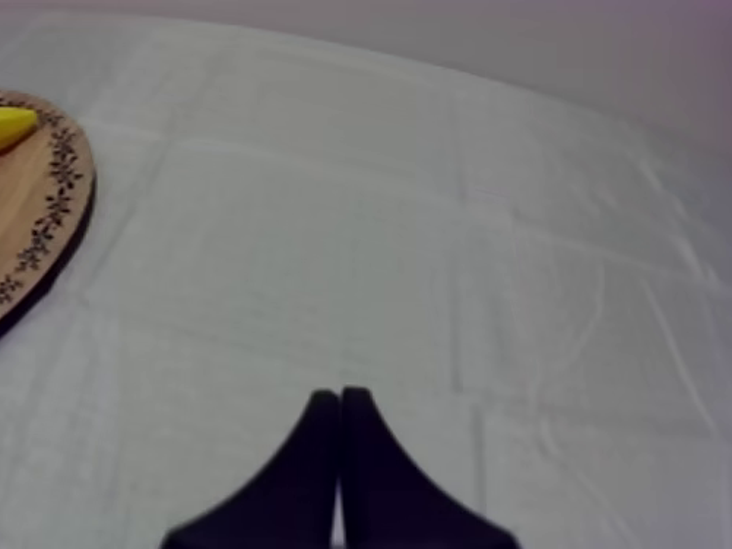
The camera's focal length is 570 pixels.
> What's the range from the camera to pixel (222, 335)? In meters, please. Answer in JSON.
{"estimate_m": 0.31}
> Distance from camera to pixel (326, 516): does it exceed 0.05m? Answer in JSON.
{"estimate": true}
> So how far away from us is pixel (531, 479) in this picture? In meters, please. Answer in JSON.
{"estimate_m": 0.30}
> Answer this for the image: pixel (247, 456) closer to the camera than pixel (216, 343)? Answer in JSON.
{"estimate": true}
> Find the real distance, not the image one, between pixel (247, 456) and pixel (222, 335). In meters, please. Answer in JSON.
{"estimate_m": 0.07}
